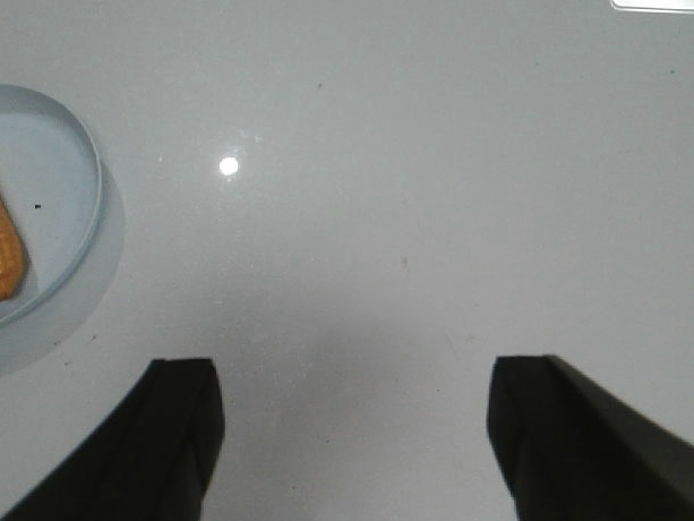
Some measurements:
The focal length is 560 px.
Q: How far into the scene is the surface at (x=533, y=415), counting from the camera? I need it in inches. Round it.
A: 4 in
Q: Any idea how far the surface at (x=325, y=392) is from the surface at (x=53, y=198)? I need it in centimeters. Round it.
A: 23 cm
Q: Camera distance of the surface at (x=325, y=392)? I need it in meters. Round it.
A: 0.34 m
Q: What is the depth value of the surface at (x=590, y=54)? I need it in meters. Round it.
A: 0.42 m
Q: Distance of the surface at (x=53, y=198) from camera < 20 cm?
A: no
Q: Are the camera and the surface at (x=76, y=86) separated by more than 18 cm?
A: yes
